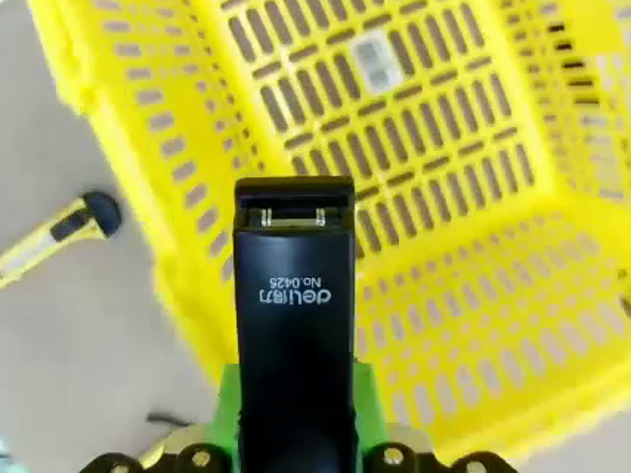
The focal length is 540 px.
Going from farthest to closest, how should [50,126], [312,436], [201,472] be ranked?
[50,126] > [312,436] > [201,472]

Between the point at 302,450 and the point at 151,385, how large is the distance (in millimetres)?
267

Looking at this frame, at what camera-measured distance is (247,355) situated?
0.404 ft

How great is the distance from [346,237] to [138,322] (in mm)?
275

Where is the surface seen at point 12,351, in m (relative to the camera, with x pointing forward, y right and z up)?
(0.369, -0.236, -0.090)

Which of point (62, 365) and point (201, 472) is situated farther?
point (62, 365)

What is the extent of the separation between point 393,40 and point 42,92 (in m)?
0.23

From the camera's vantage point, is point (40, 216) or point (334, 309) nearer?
point (334, 309)

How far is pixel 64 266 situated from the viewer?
1.142 ft

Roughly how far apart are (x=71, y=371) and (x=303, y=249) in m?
0.32

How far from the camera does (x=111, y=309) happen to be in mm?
354

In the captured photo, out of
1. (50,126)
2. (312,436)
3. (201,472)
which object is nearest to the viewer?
(201,472)

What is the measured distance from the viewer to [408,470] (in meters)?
0.11

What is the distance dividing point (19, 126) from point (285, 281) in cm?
29.7

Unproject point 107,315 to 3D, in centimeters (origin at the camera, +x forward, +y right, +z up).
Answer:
(35.5, -14.5, -5.5)

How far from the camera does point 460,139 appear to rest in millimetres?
319

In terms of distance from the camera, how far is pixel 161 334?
0.36m

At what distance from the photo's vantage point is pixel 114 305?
35.3 centimetres

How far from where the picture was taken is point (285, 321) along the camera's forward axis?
0.400ft

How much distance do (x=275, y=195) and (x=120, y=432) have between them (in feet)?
1.09

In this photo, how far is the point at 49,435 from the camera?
38.4cm

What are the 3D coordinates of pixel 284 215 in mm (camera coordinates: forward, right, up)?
(125, -7, 5)

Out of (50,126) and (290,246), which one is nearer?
(290,246)
